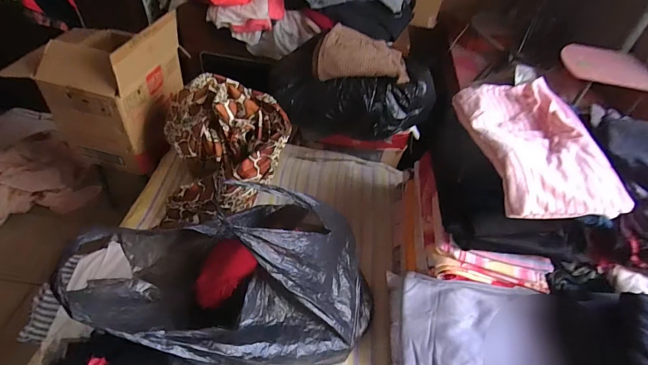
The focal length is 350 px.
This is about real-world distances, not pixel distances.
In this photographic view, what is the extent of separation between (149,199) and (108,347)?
510 mm

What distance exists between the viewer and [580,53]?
3.437 ft

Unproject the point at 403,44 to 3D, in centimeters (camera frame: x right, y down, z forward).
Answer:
(30.2, -52.2, 133.8)

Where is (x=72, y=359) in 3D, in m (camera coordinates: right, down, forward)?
(-0.414, 0.291, 0.581)

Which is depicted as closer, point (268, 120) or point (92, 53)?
point (268, 120)

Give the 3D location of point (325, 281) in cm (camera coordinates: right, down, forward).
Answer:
(0.2, 19.2, 68.5)

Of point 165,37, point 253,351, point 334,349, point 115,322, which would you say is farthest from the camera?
point 165,37

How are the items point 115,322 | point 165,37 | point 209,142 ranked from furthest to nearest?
point 165,37, point 209,142, point 115,322

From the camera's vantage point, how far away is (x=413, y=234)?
92.4cm

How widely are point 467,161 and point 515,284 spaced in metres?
0.29

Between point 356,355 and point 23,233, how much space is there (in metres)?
1.47

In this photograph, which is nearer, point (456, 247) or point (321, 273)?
point (321, 273)

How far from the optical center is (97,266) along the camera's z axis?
78.7 cm

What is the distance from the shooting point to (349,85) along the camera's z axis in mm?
1042

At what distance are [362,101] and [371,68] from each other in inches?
3.78

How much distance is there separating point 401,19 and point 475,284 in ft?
3.08

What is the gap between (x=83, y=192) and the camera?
61.70 inches

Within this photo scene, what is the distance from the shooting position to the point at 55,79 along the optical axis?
3.265ft

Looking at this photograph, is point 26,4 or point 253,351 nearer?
point 253,351

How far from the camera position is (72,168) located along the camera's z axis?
1556 mm

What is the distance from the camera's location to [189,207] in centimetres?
97.2

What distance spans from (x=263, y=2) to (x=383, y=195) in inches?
32.09

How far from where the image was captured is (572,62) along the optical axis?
1.02m
